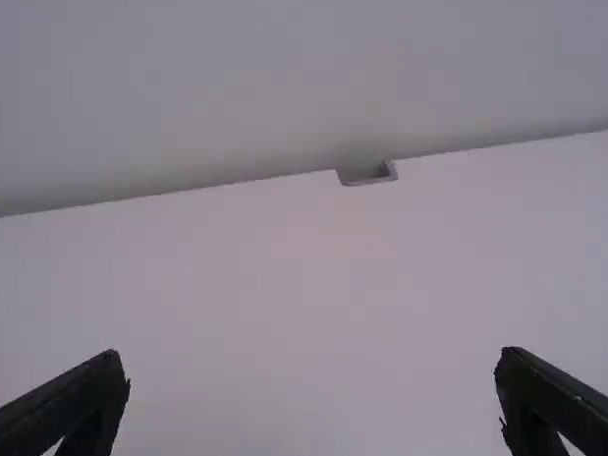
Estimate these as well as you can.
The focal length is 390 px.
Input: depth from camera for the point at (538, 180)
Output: The depth is 17.1 inches.
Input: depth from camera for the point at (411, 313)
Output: The depth is 12.9 inches.
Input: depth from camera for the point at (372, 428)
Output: The depth is 10.7 inches.
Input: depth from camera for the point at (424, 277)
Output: The depth is 13.9 inches.
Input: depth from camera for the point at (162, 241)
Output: The depth is 14.9 inches.
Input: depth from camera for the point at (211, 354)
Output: The depth is 12.1 inches.
